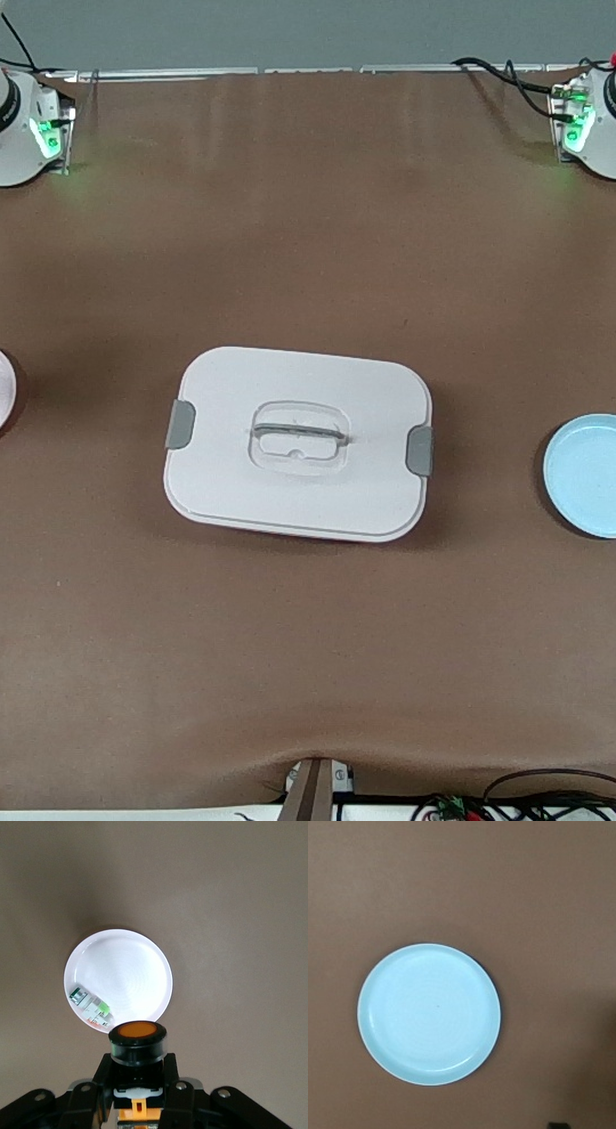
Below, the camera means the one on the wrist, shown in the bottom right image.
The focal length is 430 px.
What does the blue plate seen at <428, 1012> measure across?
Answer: 7.4 inches.
